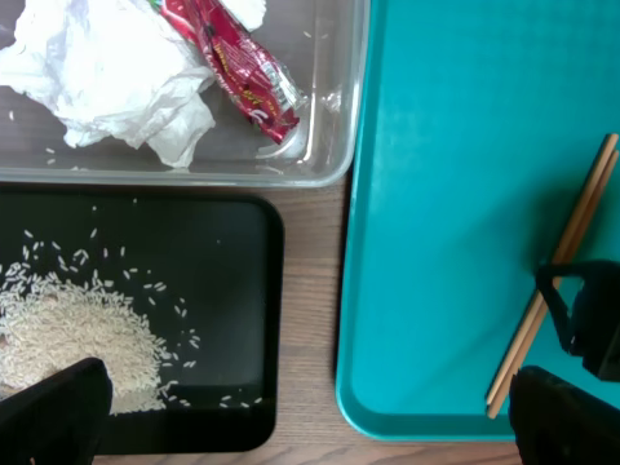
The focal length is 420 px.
Depth-wise, along the approach, the red wrapper seen at column 257, row 84 lies in front of the fingers by 21 cm.
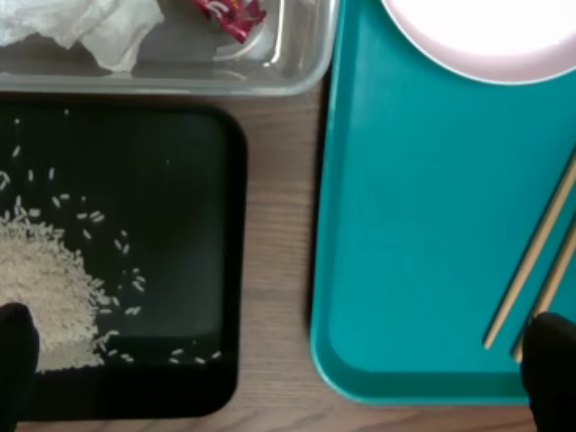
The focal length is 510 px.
Depth-wise, along the approach, the black tray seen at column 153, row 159 lies in front of the fingers by 21 cm.
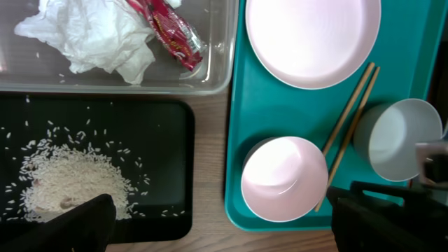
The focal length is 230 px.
Depth-wise, along the approach, the black tray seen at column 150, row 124 lies in front of the fingers by 20 cm.
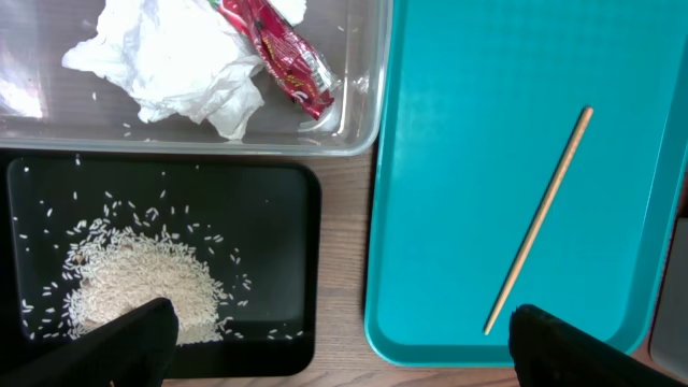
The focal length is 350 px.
Depth-wise, along the approach, the teal tray seen at column 502, row 63 lies in front of the fingers by 26 cm.
